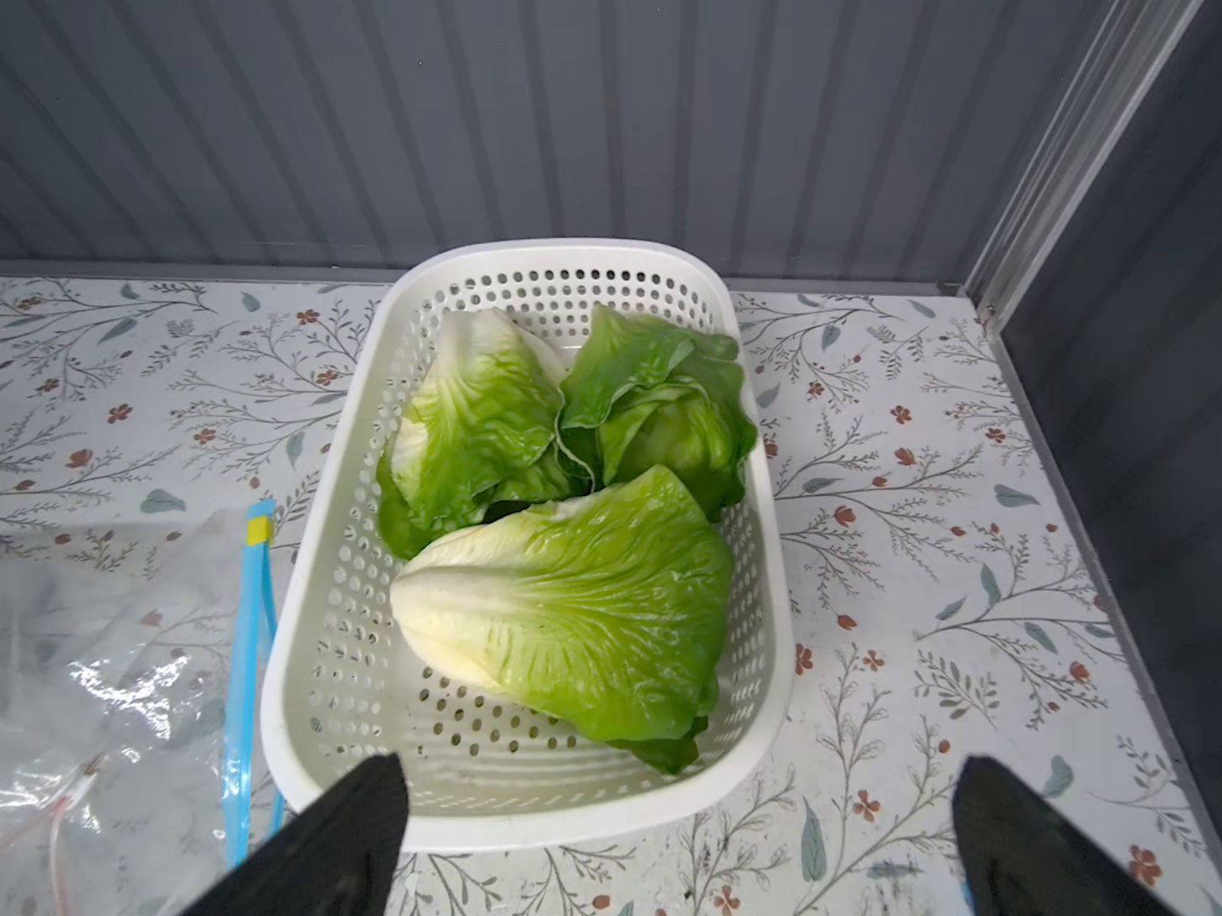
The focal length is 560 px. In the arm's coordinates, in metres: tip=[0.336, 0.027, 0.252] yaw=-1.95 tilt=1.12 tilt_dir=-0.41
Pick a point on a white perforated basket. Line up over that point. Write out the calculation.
White perforated basket: at (568, 255)
Spot straight below the gripper: (666, 883)
Offset right in the picture ≈ -0.083 m
Offset up in the picture ≈ 0.348 m
Picture right, in the arm's axes = (cos(yaw), sin(yaw)) = (cos(-1.95), sin(-1.95)) = (-0.370, -0.929)
Picture up, in the arm's axes = (-sin(yaw), cos(yaw)) = (0.929, -0.370)
Move = offset right × picture right + offset up × picture up = -0.083 × (-0.370, -0.929) + 0.348 × (0.929, -0.370) = (0.354, -0.052) m
New position = tip + move = (0.336, 0.027) + (0.354, -0.052) = (0.690, -0.025) m
Distance to move = √(0.354² + (-0.052)²) = 0.358 m
Lined up before moving (within 0.02 m)? 0.358 ≥ 0.02, so no
